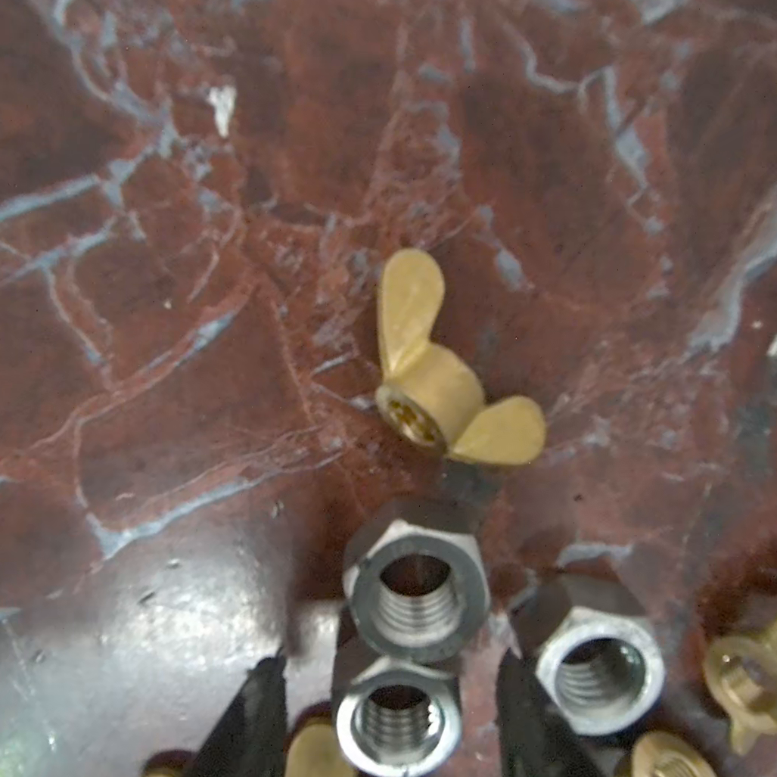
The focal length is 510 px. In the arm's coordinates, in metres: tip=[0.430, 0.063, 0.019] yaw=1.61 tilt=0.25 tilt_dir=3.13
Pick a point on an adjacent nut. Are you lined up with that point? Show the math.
Adjacent nut: at (406, 725)
Where the gripper would land: (379, 683)
Offset right in the picture ≈ 0.006 m
Offset up in the picture ≈ -0.012 m
Picture right, in the arm's axes = (cos(yaw), sin(yaw)) = (cos(1.61), sin(1.61)) = (-0.039, 0.999)
Picture up, in the arm's axes = (-sin(yaw), cos(yaw)) = (-0.999, -0.039)
Move = offset right · picture right + offset up · picture up = 0.006 · (-0.039, 0.999) + (-0.012) · (-0.999, -0.039) = (0.012, 0.006) m
Target = tip + move = (0.430, 0.063) + (0.012, 0.006) = (0.442, 0.069) m
Length of the move = √(0.012² + 0.006²) = 0.013 m
Lined up (within 0.02 m)? 0.013 < 0.02, so yes
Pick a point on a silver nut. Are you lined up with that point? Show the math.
Silver nut: at (582, 630)
Where the gripper would land: (379, 683)
Offset right in the picture ≈ 0.035 m
Offset up in the picture ≈ 0.012 m
Picture right, in the arm's axes = (cos(yaw), sin(yaw)) = (cos(1.61), sin(1.61)) = (-0.039, 0.999)
Picture up, in the arm's axes = (-sin(yaw), cos(yaw)) = (-0.999, -0.039)
Move = offset right · picture right + offset up · picture up = 0.035 · (-0.039, 0.999) + 0.012 · (-0.999, -0.039) = (-0.013, 0.034) m
Target = tip + move = (0.430, 0.063) + (-0.013, 0.034) = (0.417, 0.097) m
Length of the move = √((-0.013)² + 0.034²) = 0.036 m
Lined up (within 0.02 m)? 0.036 ≥ 0.02, so no
